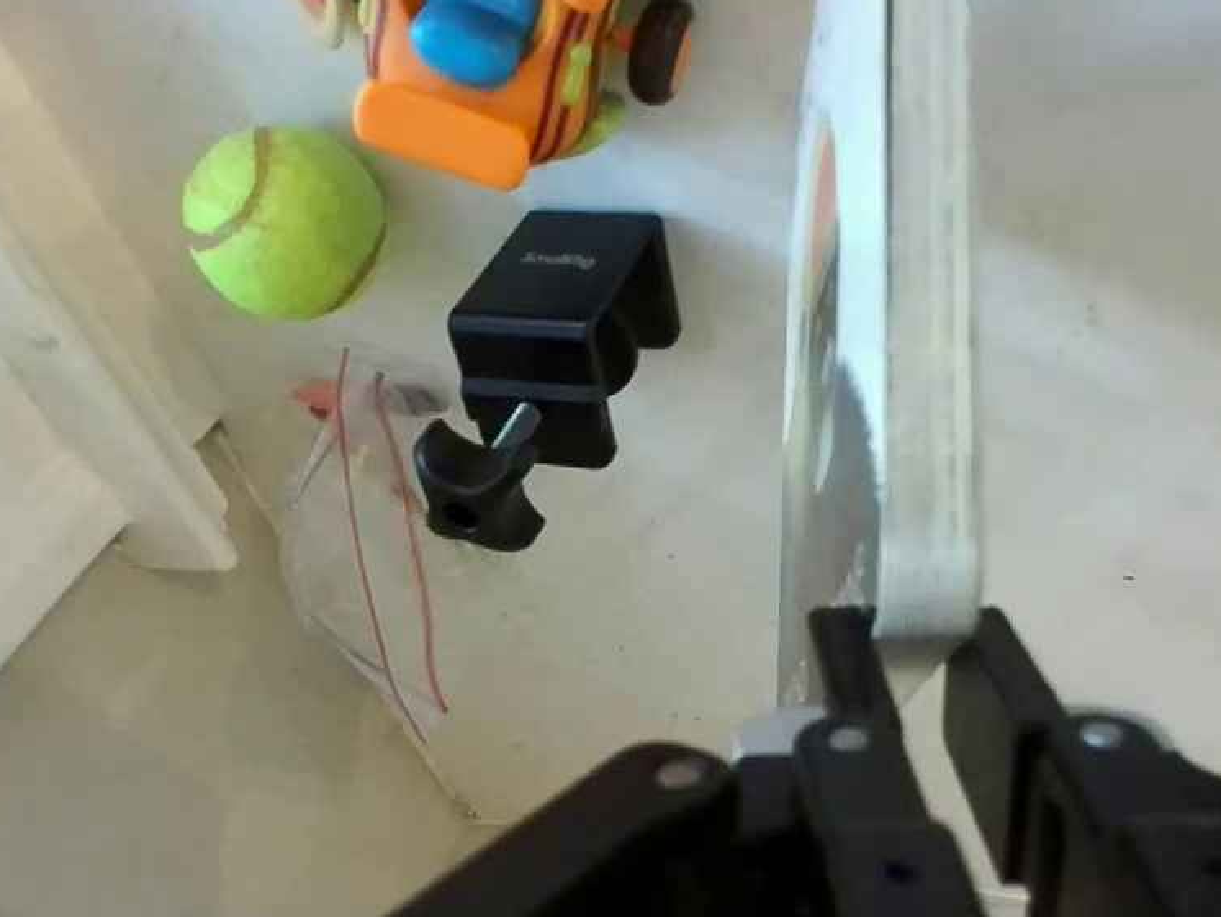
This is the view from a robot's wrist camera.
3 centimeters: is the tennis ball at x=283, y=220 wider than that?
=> yes
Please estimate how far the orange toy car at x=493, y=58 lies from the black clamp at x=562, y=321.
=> 7.8 centimeters
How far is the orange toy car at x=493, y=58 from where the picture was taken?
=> 31.2 centimeters
